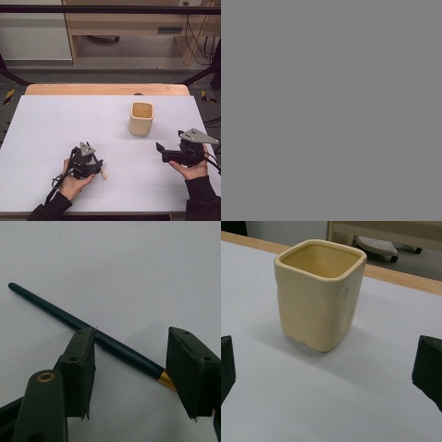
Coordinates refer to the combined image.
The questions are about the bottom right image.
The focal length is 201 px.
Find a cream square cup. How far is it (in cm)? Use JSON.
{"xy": [319, 294], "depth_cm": 19.0}
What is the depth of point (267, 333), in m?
0.283
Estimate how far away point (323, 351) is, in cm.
24.9
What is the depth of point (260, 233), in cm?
166.2
